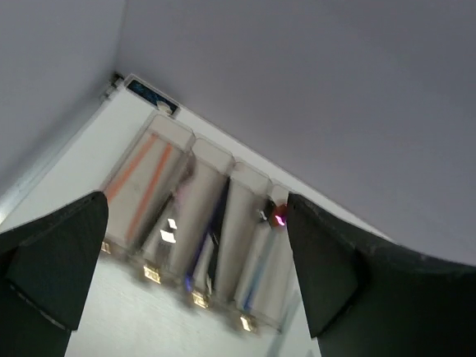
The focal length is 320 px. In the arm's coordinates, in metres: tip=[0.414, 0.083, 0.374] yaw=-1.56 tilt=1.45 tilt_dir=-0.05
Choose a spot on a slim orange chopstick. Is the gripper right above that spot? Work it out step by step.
Slim orange chopstick: pixel (142, 206)
Spot straight below the gripper: (94, 302)
Offset right in the image: about 0.049 m
Offset up in the image: about 0.145 m
Image right, in the arm's axes = (cos(yaw), sin(yaw)) = (cos(-1.56), sin(-1.56)) = (0.011, -1.000)
Image up, in the arm's axes = (-sin(yaw), cos(yaw)) = (1.000, 0.011)
Move = offset right * image right + offset up * image up = 0.049 * (0.011, -1.000) + 0.145 * (1.000, 0.011) = (0.146, -0.047) m
Goal = tip + move = (0.414, 0.083) + (0.146, -0.047) = (0.560, 0.036) m
Length of the move = sqrt(0.146^2 + (-0.047)^2) = 0.153 m
Lined up (within 0.02 m)? 0.153 >= 0.02, so no
